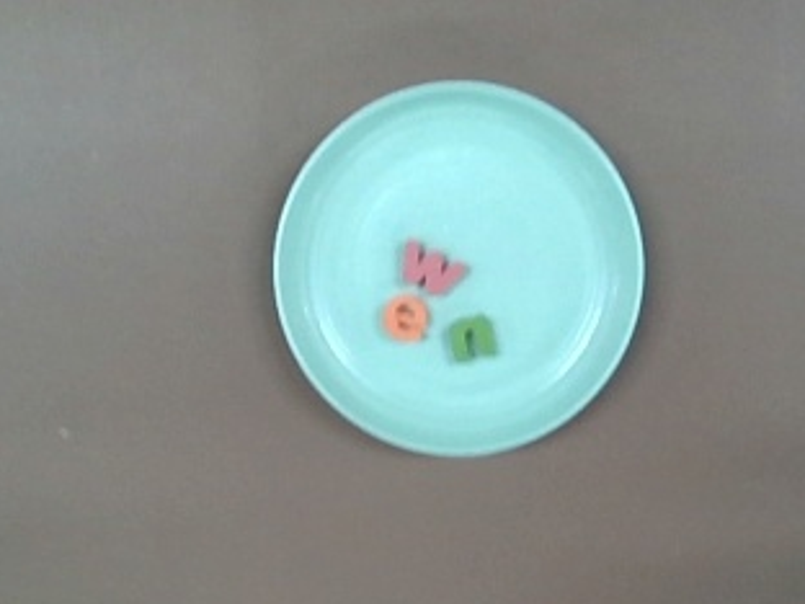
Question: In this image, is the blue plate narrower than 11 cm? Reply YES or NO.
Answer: NO

